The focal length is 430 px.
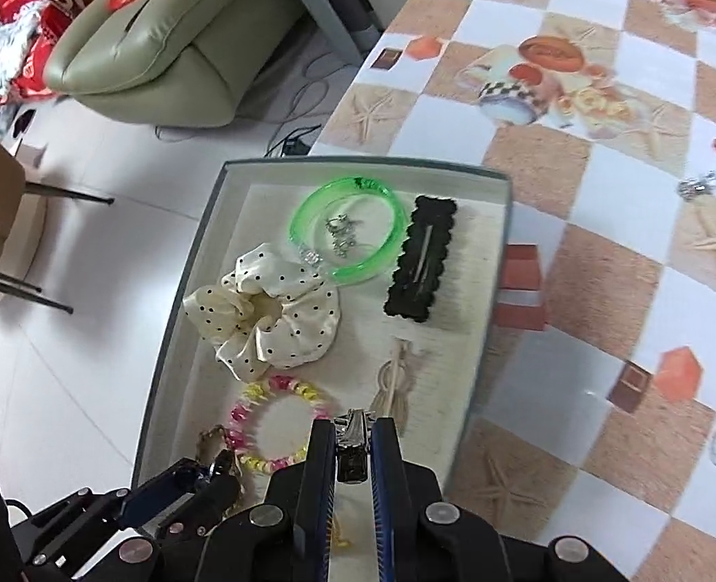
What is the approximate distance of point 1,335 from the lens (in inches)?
64.61

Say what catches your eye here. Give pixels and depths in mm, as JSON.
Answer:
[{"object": "desk", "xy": [671, 298], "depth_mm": 197}, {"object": "small silver trinket", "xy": [697, 185], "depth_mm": 203}]

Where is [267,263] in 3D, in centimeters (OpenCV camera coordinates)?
(-5.6, -1.8, 26.0)

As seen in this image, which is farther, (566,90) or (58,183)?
(58,183)

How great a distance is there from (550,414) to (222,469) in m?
0.183

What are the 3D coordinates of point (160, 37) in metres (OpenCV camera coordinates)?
(-0.388, -0.518, 0.675)

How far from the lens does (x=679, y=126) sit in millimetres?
215

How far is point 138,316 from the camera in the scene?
117.5 cm

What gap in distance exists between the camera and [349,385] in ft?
0.831

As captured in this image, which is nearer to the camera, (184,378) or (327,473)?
(327,473)

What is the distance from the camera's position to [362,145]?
30.4 cm

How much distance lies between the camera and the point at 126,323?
119.4 cm

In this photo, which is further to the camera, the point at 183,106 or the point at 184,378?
the point at 183,106

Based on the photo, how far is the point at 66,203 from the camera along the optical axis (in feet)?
5.267

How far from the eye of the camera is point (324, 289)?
0.880 feet

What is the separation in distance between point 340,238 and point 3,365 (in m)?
2.227

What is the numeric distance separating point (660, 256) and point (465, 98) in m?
0.174

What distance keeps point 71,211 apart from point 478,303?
1922 millimetres
